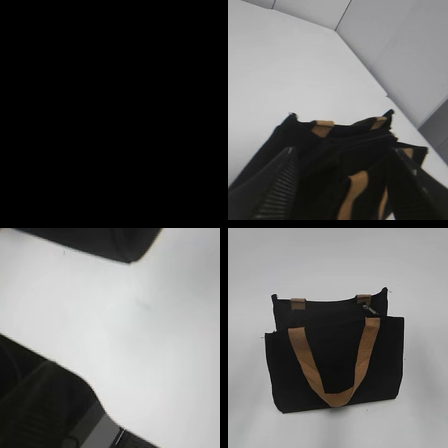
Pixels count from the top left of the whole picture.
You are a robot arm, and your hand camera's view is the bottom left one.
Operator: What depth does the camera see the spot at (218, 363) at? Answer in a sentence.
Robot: The spot at (218, 363) lies at roughly 13.4 in from the camera.
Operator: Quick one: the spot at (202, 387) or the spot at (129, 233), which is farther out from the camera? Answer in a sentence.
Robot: Between the spot at (129, 233) and the spot at (202, 387), the object deeper in the scene is the spot at (202, 387).
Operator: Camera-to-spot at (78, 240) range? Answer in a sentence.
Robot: In this image, the depth of the spot at (78, 240) is roughly 12.5 in.
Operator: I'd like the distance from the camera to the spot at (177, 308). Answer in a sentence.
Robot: In this image, the depth of the spot at (177, 308) is roughly 13.3 in.
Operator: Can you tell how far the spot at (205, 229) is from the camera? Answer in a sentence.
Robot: The camera is separated from the spot at (205, 229) by 12.7 in.
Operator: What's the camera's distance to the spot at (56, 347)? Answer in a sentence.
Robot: The scene depth at the spot at (56, 347) is 14.4 in.
